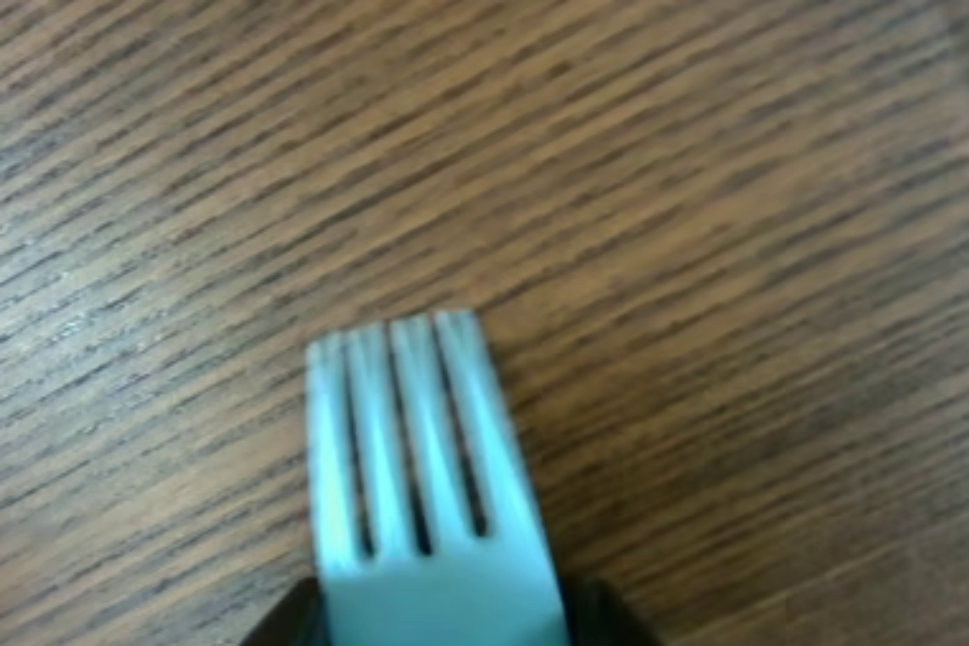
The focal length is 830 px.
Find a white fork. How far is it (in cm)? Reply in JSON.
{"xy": [446, 614], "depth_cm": 8.5}
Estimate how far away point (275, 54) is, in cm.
8.4
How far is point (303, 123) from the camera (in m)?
0.09
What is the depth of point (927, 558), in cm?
9.6
